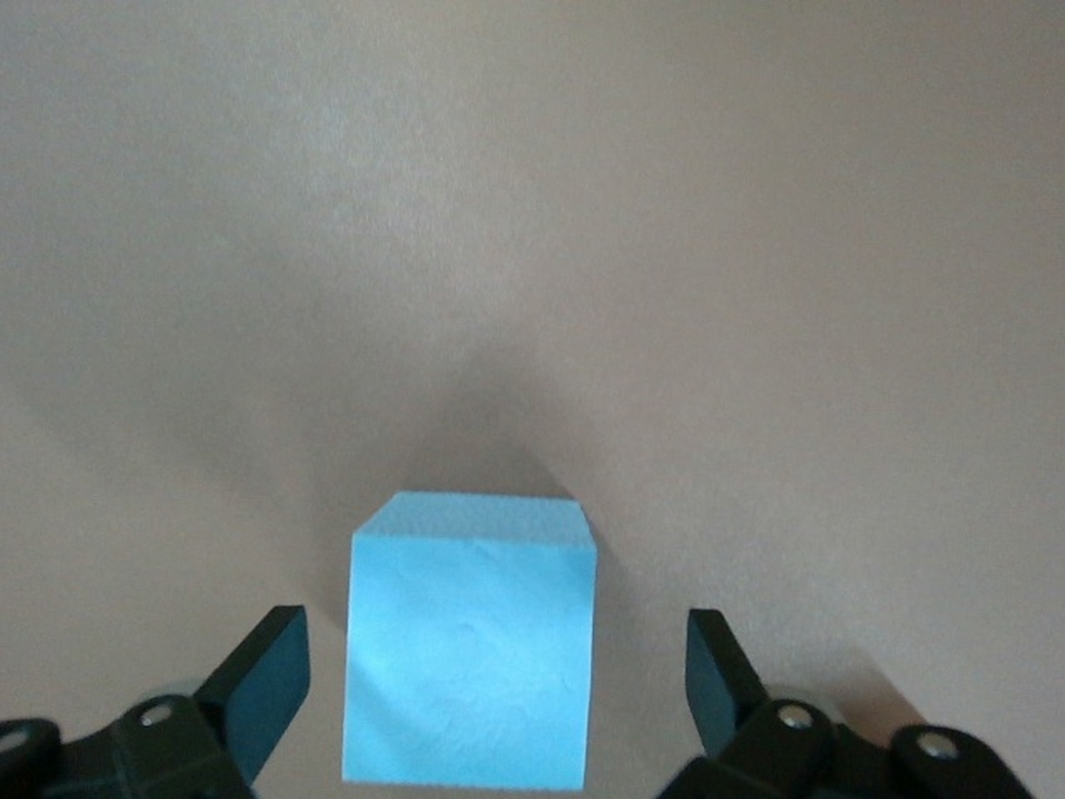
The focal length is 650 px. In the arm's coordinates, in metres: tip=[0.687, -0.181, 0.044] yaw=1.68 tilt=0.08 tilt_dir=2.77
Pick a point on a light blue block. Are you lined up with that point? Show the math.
Light blue block: at (471, 600)
Where the gripper would land: (497, 650)
Offset right in the picture ≈ -0.005 m
Offset up in the picture ≈ 0.017 m
Picture right, in the arm's axes = (cos(yaw), sin(yaw)) = (cos(1.68), sin(1.68)) = (-0.109, 0.994)
Picture up, in the arm's axes = (-sin(yaw), cos(yaw)) = (-0.994, -0.109)
Move = offset right × picture right + offset up × picture up = -0.005 × (-0.109, 0.994) + 0.017 × (-0.994, -0.109) = (-0.016, -0.007) m
Target = tip + move = (0.687, -0.181) + (-0.016, -0.007) = (0.671, -0.188) m
Distance to move = √((-0.016)² + (-0.007)²) = 0.017 m
Lined up (within 0.02 m)? 0.017 < 0.02, so yes
